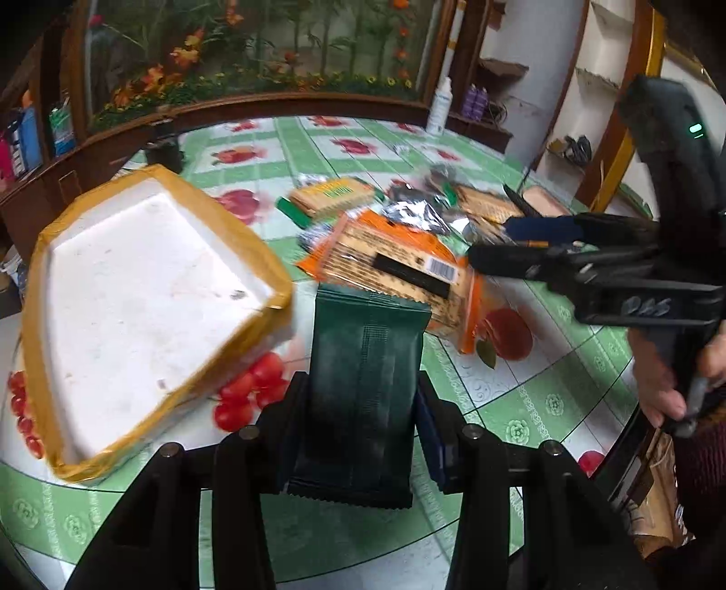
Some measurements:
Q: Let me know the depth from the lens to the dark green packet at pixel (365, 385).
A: It's roughly 4.1 inches from the lens.
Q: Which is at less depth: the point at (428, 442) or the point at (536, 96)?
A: The point at (428, 442), it seems.
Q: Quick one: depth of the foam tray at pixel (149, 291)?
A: Its depth is about 7.0 inches.
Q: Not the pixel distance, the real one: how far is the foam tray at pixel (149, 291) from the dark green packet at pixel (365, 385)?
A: That's roughly 7.6 inches.
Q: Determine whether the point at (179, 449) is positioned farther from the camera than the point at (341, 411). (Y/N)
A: N.
